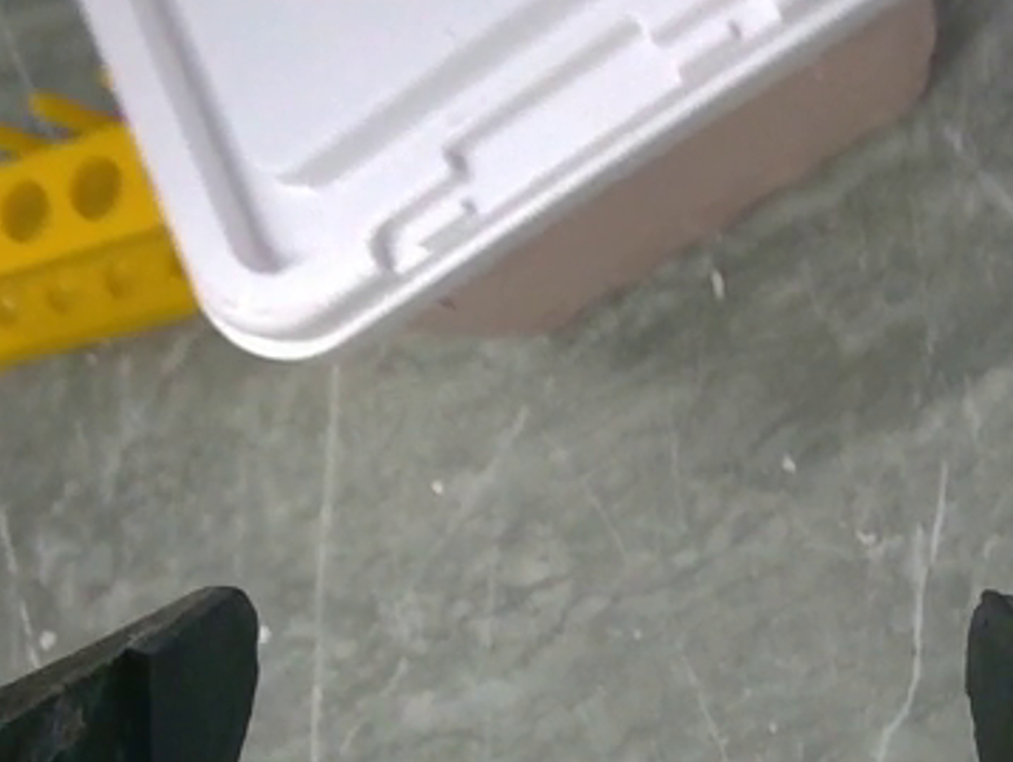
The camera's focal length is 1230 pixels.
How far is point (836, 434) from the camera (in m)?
0.410
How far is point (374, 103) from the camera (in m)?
0.296
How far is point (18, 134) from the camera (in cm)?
45.8
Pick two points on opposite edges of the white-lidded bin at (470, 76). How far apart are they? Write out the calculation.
Actual span ≈ 23.4 cm
Edge pixels: (111, 76), (926, 76)
Span in pixels = 926 - 111 = 815 px
